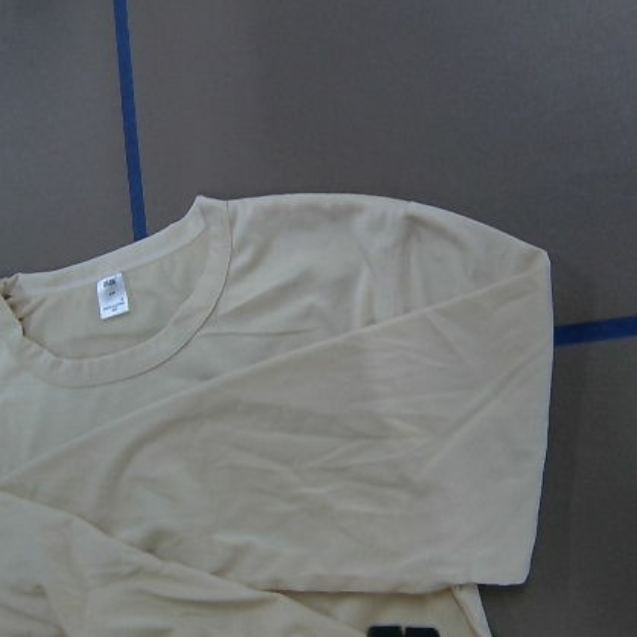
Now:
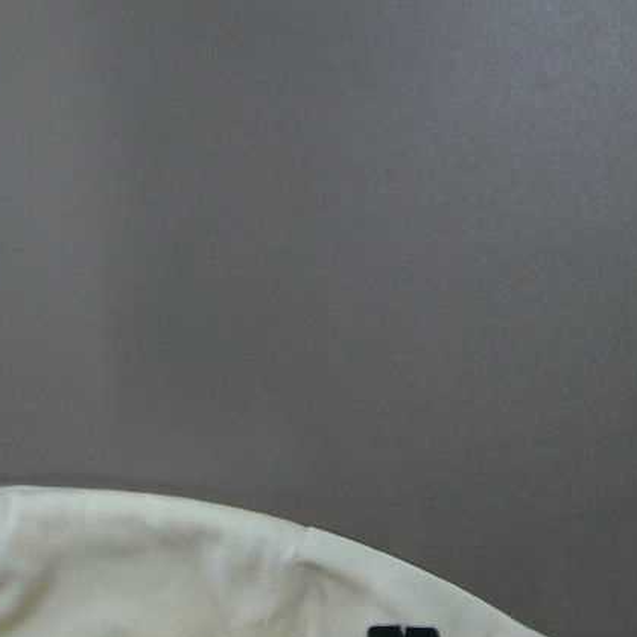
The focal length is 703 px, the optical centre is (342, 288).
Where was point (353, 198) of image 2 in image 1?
[436, 23]
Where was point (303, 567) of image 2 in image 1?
[408, 220]
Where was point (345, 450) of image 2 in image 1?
[431, 162]
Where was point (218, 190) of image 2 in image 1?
[357, 25]
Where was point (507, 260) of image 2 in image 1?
[523, 50]
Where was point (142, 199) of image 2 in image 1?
[313, 34]
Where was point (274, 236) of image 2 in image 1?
[390, 48]
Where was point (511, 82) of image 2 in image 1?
out of view
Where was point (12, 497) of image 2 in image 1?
[245, 204]
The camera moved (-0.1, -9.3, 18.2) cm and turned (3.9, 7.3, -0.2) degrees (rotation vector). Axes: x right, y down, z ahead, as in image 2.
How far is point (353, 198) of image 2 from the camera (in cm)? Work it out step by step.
In image 1: (436, 23)
Lens distortion: small
Corrected for the turn = (436, 23) rotated by (-3.9, -7.3, 0.2) degrees = (346, 79)
Disparity in y = 79 - 198 = -119 px
Pixels from centre = 79 - 288 = -209 px
Depth = (focal length * move down - pixels from centre * move ahead) / disparity = (703 * (-9.3) - (-209) * 18.2) / (-119) = (-6537.9 - (-3803.8)) / (-119) = -2734.1 / (-119) = 23.0 cm
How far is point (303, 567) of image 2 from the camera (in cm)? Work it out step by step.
In image 1: (408, 220)
Lens distortion: small
Corrected for the turn = (408, 220) rotated by (-3.9, -7.3, 0.2) degrees = (318, 268)
Disparity in y = 268 - 567 = -299 px
Pixels from centre = 268 - 288 = -20 px
Depth = (focal length * move down - pixels from centre * move ahead) / disparity = (703 * (-9.3) - (-20) * 18.2) / (-299) = (-6537.9 - (-364)) / (-299) = -6173.9 / (-299) = 20.6 cm
